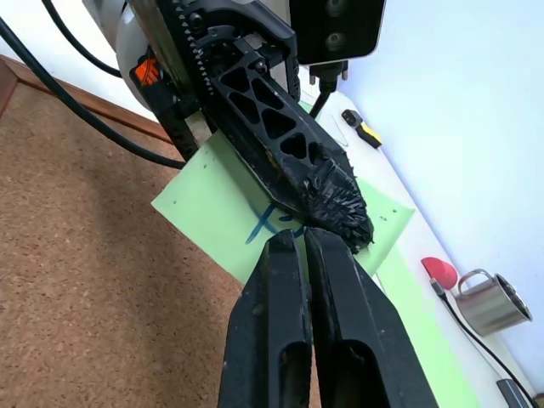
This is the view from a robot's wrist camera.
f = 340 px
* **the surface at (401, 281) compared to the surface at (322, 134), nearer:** the surface at (322, 134)
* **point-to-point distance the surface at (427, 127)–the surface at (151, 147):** 65.1 cm
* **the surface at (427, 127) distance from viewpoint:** 72.0 cm
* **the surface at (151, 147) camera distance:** 25.0 cm
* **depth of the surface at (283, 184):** 10.4 cm
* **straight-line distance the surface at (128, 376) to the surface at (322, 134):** 13.8 cm
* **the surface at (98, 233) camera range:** 18.6 cm
